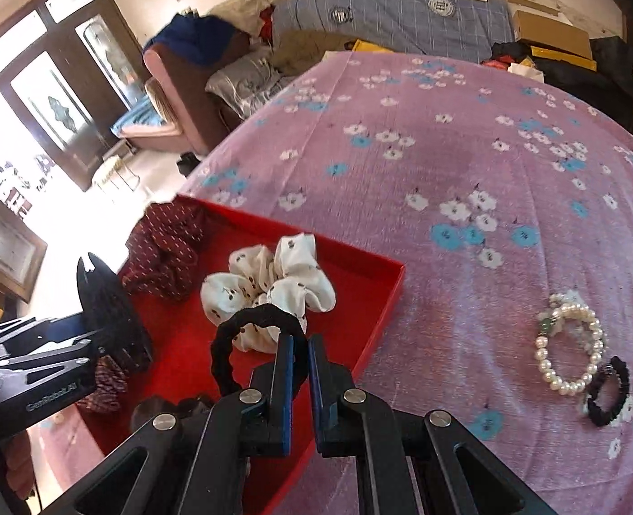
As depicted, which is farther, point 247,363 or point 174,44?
point 174,44

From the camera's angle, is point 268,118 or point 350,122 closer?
point 350,122

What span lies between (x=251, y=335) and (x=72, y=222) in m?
3.193

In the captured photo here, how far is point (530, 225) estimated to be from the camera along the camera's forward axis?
0.195 metres

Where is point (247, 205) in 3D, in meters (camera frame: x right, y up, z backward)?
(-0.070, 0.054, -0.276)

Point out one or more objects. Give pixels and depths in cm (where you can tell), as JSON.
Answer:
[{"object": "black hair tie", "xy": [222, 355]}, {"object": "pearl bracelet", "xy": [544, 364]}, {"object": "pink flowered bedspread", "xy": [436, 147], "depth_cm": 26.8}, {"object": "small black scrunchie", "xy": [594, 404]}, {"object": "white scrunchie", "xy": [274, 283], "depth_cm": 17.2}]

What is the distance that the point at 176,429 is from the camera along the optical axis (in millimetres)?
58

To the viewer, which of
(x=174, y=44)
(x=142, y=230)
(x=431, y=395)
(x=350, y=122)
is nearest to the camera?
(x=431, y=395)

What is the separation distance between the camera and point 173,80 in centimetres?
120.1

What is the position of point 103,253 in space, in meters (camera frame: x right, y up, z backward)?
(-1.584, 0.046, -1.621)

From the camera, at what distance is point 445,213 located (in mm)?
220

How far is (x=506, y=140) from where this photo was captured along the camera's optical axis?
0.256m

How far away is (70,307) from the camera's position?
1.419 m

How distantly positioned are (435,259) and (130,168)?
2.964m

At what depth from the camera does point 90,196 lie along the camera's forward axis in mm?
2255

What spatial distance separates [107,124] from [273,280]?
3.649 m

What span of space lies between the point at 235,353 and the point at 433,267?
16.1 centimetres

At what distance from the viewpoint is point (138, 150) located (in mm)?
2398
